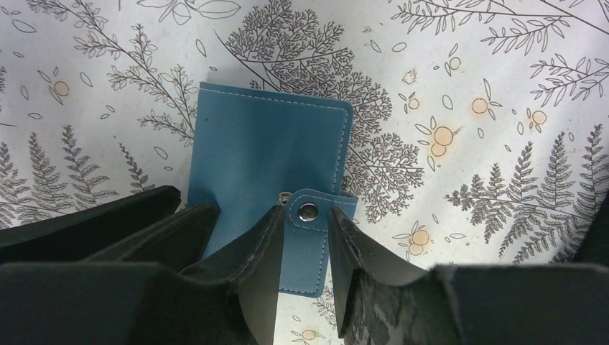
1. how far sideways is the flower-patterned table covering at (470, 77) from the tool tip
right 8.6 cm
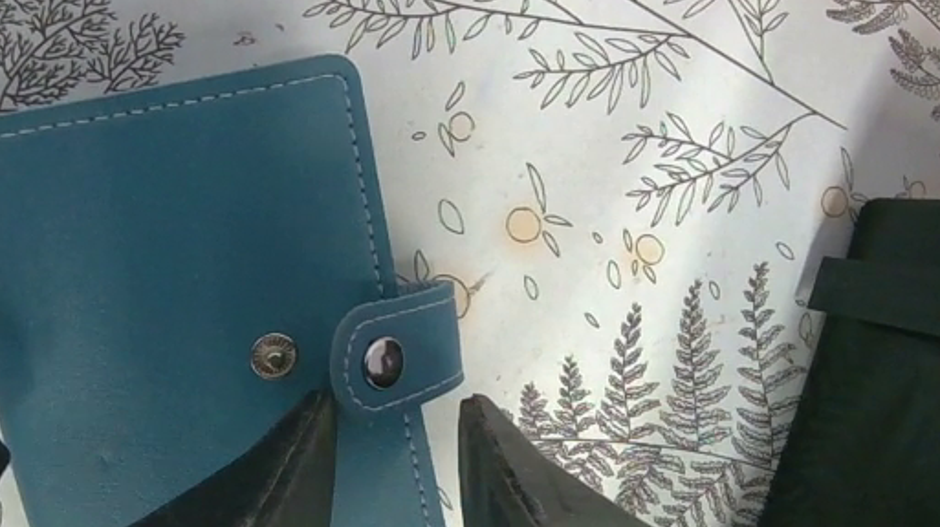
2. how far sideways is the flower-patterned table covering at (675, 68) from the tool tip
right 6.5 cm
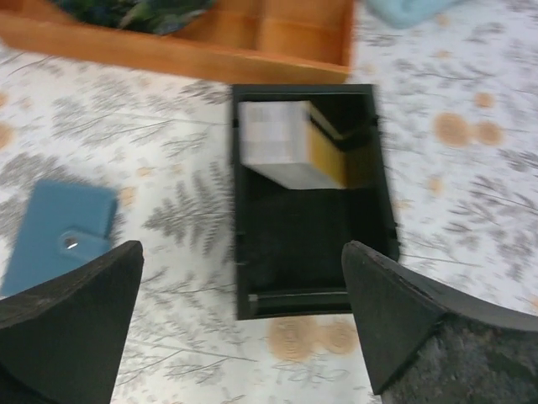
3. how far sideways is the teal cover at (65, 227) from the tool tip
left 15.0 cm
